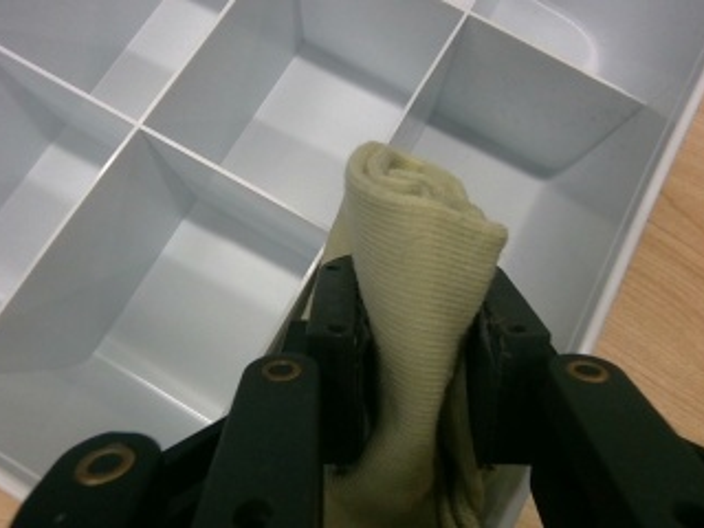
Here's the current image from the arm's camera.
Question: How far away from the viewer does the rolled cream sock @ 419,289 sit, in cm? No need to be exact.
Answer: 8

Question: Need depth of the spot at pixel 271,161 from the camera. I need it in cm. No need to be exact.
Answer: 19

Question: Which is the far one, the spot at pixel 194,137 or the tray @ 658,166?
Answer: spot at pixel 194,137

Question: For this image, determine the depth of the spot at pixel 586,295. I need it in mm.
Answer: 110

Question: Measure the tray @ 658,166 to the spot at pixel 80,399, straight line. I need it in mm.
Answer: 167

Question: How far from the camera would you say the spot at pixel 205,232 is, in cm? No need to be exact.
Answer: 18

